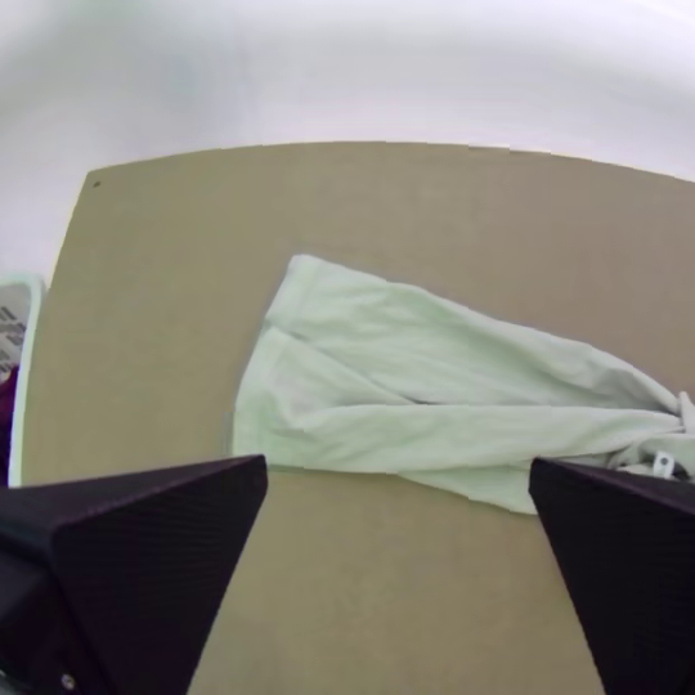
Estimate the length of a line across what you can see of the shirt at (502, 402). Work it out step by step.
True span ≈ 15.3 cm
Edges: (475, 499), (525, 326)
Span in pixels = √((525 − 475)² + (499 − 326)²) = 180 px
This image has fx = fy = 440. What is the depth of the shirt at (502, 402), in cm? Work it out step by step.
Distance from the camera = focal length × true span / span in pixels = 440 × 15.3 / 180 = 37.4 cm
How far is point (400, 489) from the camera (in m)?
0.34
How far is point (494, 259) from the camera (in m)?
0.41
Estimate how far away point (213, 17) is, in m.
0.31
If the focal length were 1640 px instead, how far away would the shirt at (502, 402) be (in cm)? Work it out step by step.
Distance from the camera = focal length × true span / span in pixels = 1640 × 15.3 / 180 = 139.4 cm
